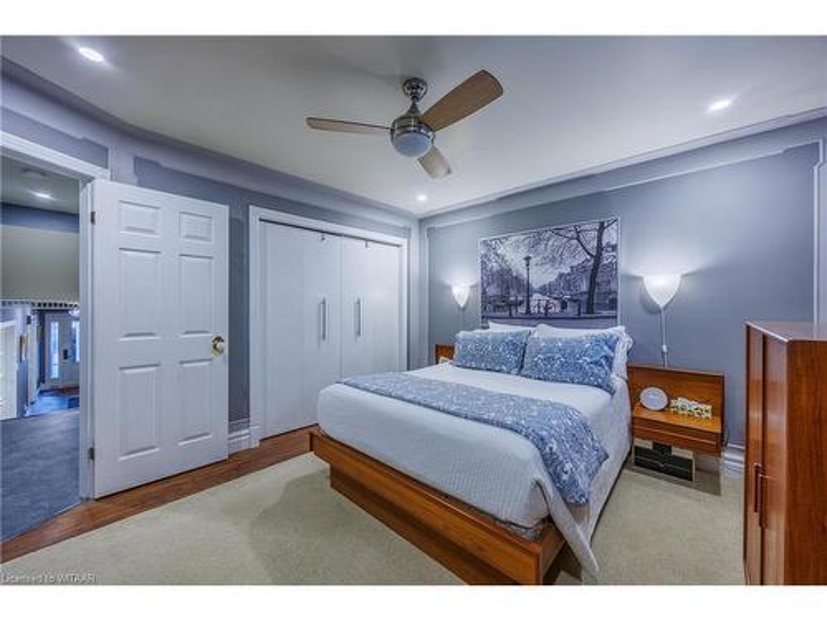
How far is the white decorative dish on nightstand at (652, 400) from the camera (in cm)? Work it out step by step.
Opposite edges: (639, 399), (668, 399)
Real size ≈ 23.9 cm
Size in pixels = 668 − 639 = 29 px
Focal length ≈ 330 px
Distance = focal length × real size ÷ size in pixels = 330 × 23.9 ÷ 29 = 272.0 cm
